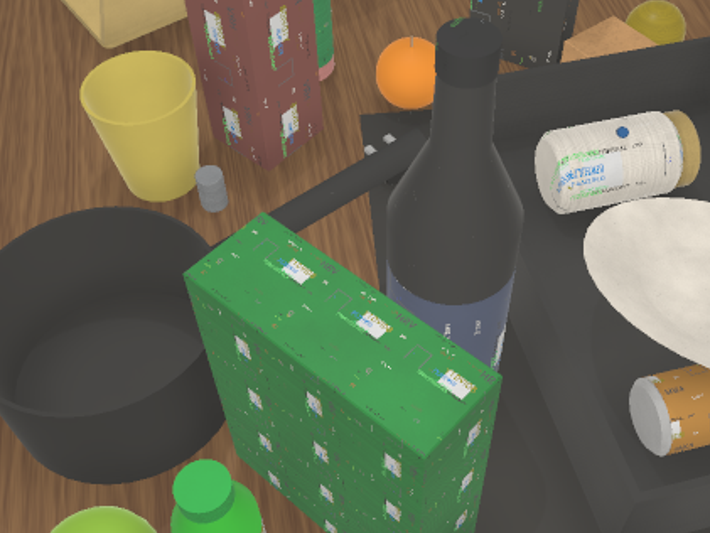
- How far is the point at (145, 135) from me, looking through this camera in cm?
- 69.6 cm
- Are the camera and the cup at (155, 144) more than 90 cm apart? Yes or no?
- no
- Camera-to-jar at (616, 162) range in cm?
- 69.3 cm
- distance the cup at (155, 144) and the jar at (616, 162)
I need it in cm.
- 35.9 cm
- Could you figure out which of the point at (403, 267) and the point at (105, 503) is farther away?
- the point at (105, 503)
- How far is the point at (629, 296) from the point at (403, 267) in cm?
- 18.2 cm
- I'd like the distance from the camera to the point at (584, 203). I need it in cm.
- 70.6 cm
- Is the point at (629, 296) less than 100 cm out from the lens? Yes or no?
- yes
